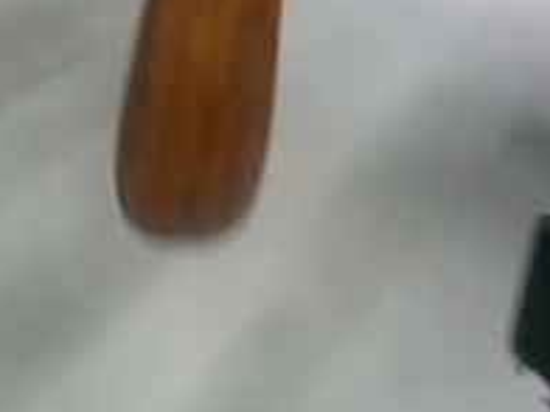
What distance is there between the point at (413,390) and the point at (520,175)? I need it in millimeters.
129 mm.
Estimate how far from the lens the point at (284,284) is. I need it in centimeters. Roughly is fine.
21 cm.
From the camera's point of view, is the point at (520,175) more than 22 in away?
No.
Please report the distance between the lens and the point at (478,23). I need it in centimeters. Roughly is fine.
36 cm.
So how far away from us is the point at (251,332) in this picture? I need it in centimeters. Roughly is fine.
19 cm.
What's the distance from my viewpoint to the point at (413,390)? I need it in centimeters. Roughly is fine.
20 cm.
